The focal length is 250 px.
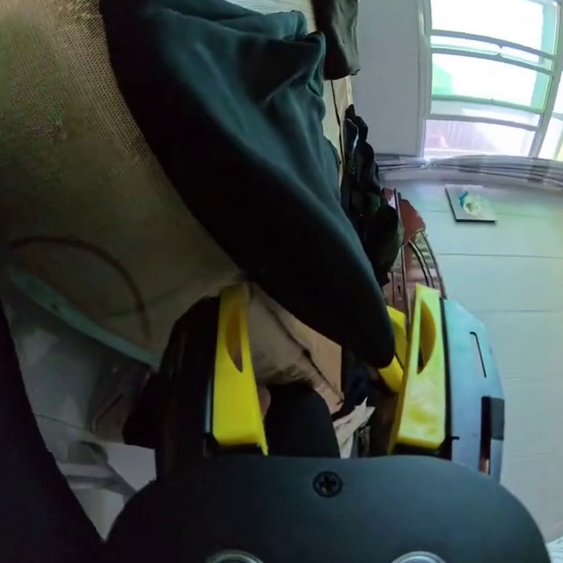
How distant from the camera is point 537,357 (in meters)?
1.055

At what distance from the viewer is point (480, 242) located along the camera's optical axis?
65.66 inches

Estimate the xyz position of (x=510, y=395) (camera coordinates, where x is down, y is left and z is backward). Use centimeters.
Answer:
(72.8, -140.8, -102.9)

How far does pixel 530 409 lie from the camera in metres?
0.918

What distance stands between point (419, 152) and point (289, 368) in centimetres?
253.2

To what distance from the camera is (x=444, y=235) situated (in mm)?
1822

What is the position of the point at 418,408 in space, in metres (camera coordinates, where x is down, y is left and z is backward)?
(0.038, -0.039, -0.060)

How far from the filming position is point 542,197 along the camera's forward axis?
1.650 m

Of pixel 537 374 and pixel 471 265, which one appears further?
pixel 471 265

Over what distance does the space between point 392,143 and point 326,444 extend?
249.8 centimetres

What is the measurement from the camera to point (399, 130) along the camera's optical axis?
6.215 ft

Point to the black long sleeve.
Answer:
[243,122]

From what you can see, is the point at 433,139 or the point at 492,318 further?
the point at 433,139

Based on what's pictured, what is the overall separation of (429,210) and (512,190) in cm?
113.0

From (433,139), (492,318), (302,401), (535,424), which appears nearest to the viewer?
(302,401)

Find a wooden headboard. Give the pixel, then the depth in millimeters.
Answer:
[416,256], 1748 millimeters

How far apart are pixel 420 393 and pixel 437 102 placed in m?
2.619

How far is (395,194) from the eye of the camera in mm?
2027

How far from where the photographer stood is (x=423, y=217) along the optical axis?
1996mm
